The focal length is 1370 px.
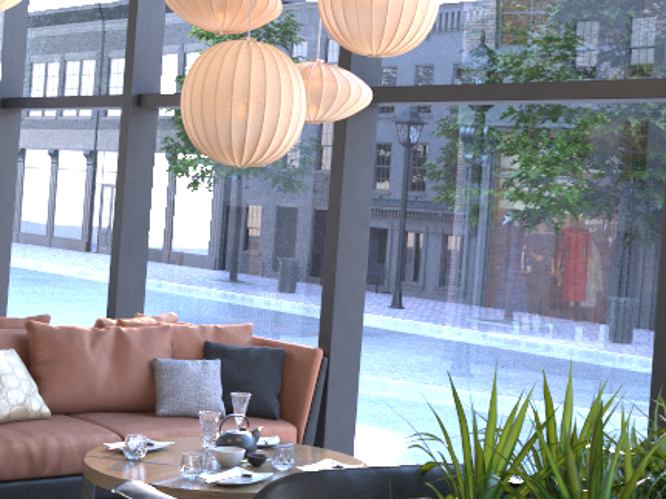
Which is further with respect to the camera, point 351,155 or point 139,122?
point 139,122

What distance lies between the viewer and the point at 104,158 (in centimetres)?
4431

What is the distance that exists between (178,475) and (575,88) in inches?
88.5

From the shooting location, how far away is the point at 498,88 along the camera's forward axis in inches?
237

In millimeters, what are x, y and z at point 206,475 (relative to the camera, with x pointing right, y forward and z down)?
(-456, 5059, 818)

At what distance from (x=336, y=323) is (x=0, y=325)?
1616 millimetres

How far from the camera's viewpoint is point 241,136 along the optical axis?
4.97 metres

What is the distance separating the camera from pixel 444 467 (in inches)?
152

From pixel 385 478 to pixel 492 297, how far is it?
2564 millimetres

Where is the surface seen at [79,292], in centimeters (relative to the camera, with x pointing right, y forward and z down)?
(-522, 2886, 88)

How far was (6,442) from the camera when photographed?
18.8 feet

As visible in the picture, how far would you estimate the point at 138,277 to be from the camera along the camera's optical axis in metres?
8.47

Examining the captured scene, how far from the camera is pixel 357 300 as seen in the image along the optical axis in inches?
270

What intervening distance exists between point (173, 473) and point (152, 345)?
166cm

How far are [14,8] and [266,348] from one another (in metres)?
4.15

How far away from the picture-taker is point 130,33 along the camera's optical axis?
8372 millimetres

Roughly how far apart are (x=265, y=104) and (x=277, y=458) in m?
1.34

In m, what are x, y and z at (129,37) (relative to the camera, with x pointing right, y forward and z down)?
(-1.23, 8.38, -1.29)

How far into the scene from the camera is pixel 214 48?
5061mm
